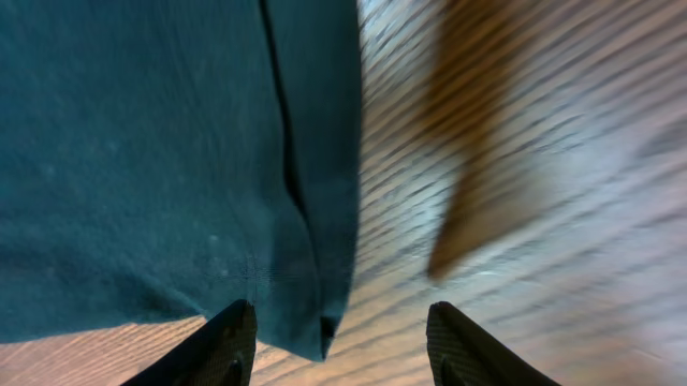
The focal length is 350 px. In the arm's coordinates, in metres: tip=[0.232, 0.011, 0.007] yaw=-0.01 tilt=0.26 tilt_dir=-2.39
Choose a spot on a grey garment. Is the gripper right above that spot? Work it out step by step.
Grey garment: pixel (179, 101)
Spot straight below the gripper: (351, 270)
Error right in the image ≈ -0.046 m
Error up in the image ≈ 0.052 m
Image right, in the arm's axes = (cos(yaw), sin(yaw)) = (cos(-0.01), sin(-0.01)) = (1.000, -0.010)
Image up, in the arm's axes = (-sin(yaw), cos(yaw)) = (0.010, 1.000)
Move = error right × image right + error up × image up = -0.046 × (1.000, -0.010) + 0.052 × (0.010, 1.000) = (-0.045, 0.052) m
New position = tip + move = (0.232, 0.011) + (-0.045, 0.052) = (0.187, 0.063) m
Distance to move = √((-0.045)² + 0.052²) = 0.069 m
Lined up (within 0.02 m)? 0.069 ≥ 0.02, so no
